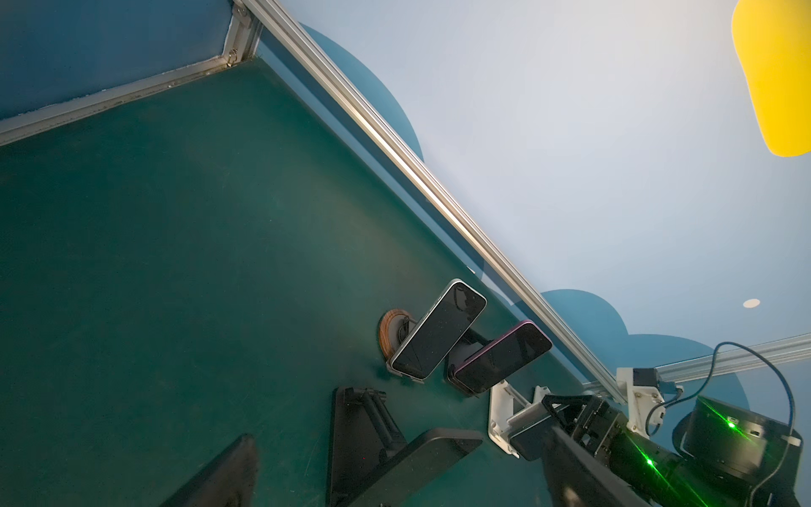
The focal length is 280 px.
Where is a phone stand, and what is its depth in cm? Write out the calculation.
Pixel: (508, 421)
Opposite edges: (489, 417), (539, 421)
Size in the image = sqrt((539 - 489)^2 + (421 - 417)^2) = 50 px
Real size ≈ 8.1 cm
Distance = focal length * real size / size in the image = 280 * 8.1 / 50 = 45.4 cm
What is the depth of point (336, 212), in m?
0.440
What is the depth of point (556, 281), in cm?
64.5
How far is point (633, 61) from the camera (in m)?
0.386
